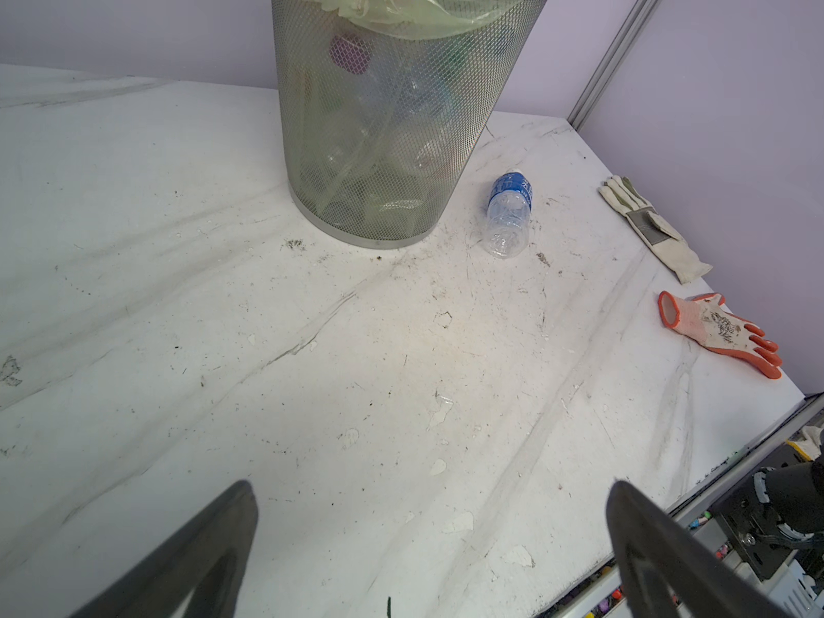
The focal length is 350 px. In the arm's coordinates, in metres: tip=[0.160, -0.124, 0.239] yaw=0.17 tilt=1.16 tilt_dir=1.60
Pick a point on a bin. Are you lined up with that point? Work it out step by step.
Bin: pixel (390, 91)
Where the gripper would land if it went straight down: (340, 565)
Offset right in the image ~ -0.027 m (measured in the arm's xy plane; from this camera angle, the point appears right of the landing spot)
Offset up in the image ~ 0.295 m
Image right, in the arm's axes = (cos(yaw), sin(yaw)) = (cos(0.17), sin(0.17)) = (0.986, 0.169)
Image up, in the arm's axes = (-sin(yaw), cos(yaw)) = (-0.169, 0.986)
Move = offset right * image right + offset up * image up = -0.027 * (0.986, 0.169) + 0.295 * (-0.169, 0.986) = (-0.076, 0.286) m
Goal = tip + move = (0.160, -0.124) + (-0.076, 0.286) = (0.084, 0.162) m
Length of the move = sqrt((-0.076)**2 + 0.286**2) = 0.296 m
Lined up (within 0.02 m)? 0.296 >= 0.02, so no
